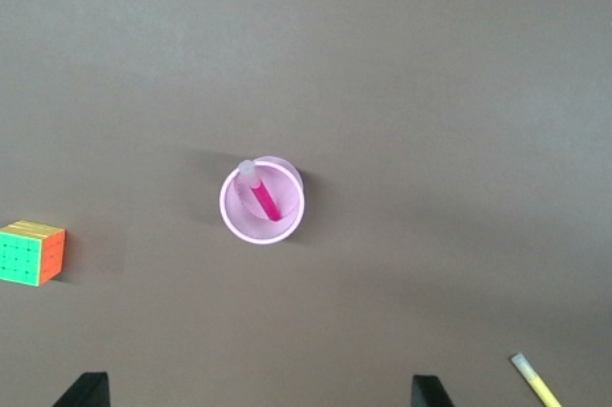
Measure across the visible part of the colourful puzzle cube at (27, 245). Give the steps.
Actual size ≈ 7.6 cm
Endpoints: (24, 283), (30, 223)
Apparent size = √((30 − 24)² + (283 − 223)²) = 60 px
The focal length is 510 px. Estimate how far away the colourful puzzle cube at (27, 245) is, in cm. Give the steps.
Distance = focal length × actual size / apparent size = 510 × 7.6 / 60 = 64.6 cm
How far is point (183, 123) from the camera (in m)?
0.630
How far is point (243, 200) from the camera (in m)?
0.636
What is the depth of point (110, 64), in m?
0.619
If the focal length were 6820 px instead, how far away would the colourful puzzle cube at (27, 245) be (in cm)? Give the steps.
Distance = focal length × actual size / apparent size = 6820 × 7.6 / 60 = 863.9 cm
